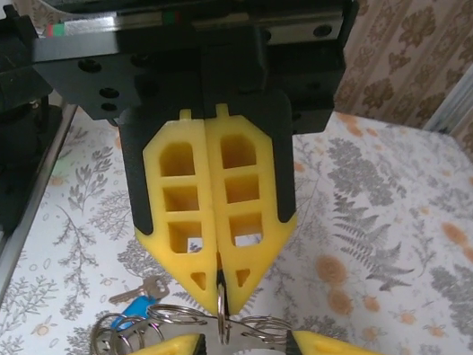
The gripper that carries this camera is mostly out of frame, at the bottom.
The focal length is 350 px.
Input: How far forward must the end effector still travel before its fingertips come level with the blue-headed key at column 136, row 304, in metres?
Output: 0.181 m
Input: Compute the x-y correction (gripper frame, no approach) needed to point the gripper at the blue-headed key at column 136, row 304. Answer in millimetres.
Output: 94 mm left, 132 mm down
